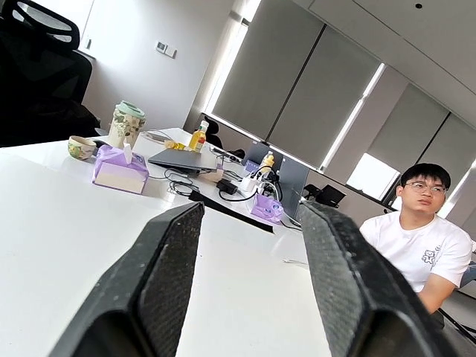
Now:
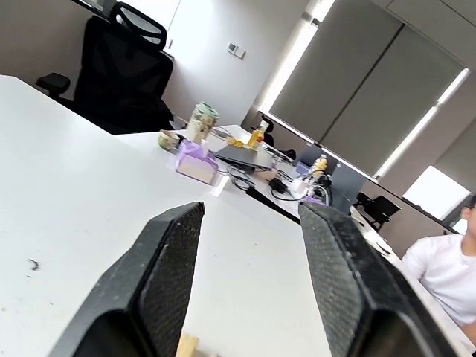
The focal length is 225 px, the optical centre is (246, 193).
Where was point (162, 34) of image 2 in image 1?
[73, 31]
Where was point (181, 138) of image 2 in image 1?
[100, 144]
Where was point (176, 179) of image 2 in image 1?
[91, 194]
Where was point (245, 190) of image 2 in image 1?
[188, 195]
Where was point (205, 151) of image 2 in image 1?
[129, 156]
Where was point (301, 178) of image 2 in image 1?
[249, 177]
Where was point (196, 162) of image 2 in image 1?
[119, 170]
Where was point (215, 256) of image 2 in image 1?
hidden
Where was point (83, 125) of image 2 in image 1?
out of view
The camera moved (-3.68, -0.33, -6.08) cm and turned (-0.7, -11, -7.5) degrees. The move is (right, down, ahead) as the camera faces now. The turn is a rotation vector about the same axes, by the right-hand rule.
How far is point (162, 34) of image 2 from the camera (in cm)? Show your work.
In image 1: (73, 31)
Lens distortion: small
Without the rotation = (73, 31) rotated by (0.7, 11, 7.5) degrees = (152, 28)
Disparity in x = 152 - 162 = -10 px
Pixels from centre = 152 - 246 = -94 px
Depth = (focal length * move right - pixels from centre * move ahead) / disparity = (225 * (-3.68) - (-94) * (-6.08)) / (-10) = (-828 - 571.52) / (-10) = -1399.52 / (-10) = 140.0 cm
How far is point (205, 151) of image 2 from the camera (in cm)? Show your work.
In image 1: (129, 156)
Lens distortion: small
Without the rotation = (129, 156) rotated by (0.7, 11, 7.5) degrees = (185, 145)
Disparity in x = 185 - 205 = -20 px
Pixels from centre = 185 - 246 = -61 px
Depth = (focal length * move right - pixels from centre * move ahead) / disparity = (225 * (-3.68) - (-61) * (-6.08)) / (-20) = (-828 - 370.88) / (-20) = -1198.88 / (-20) = 59.9 cm
